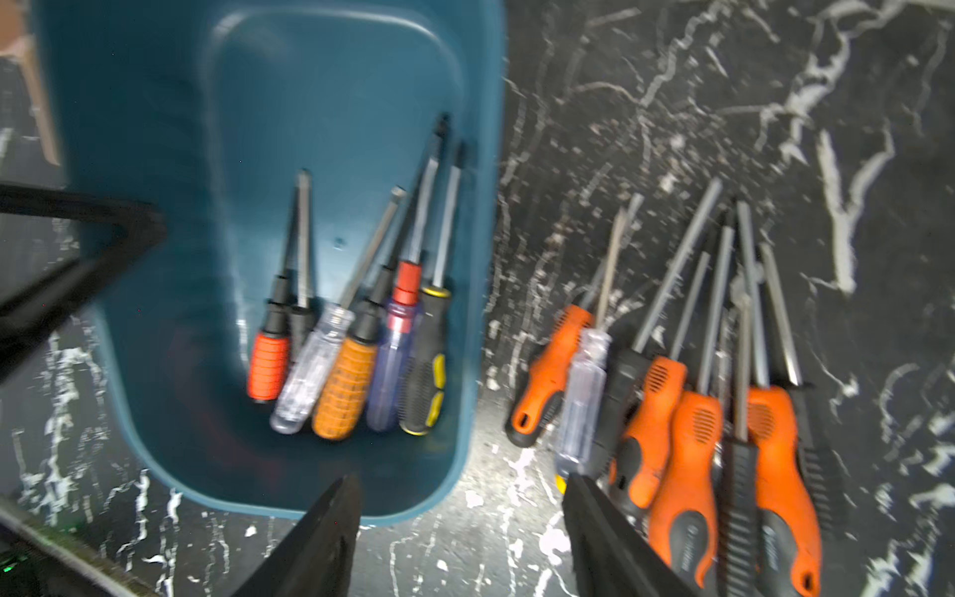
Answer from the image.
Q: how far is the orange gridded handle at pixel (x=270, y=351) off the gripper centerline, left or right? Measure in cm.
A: left by 11.7
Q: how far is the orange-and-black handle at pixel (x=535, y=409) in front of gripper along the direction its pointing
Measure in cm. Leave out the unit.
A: 8.2
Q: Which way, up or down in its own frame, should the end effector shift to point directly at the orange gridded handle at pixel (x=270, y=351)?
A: down
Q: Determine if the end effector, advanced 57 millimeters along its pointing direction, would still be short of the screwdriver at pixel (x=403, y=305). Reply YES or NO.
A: YES
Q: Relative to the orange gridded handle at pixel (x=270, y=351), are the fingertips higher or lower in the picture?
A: lower
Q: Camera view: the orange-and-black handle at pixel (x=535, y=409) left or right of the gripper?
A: right
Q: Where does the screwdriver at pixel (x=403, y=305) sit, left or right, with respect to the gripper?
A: left
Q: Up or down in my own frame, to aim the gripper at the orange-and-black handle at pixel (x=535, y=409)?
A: down
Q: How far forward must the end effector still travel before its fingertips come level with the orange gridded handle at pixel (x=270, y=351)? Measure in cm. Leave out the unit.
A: 10.2
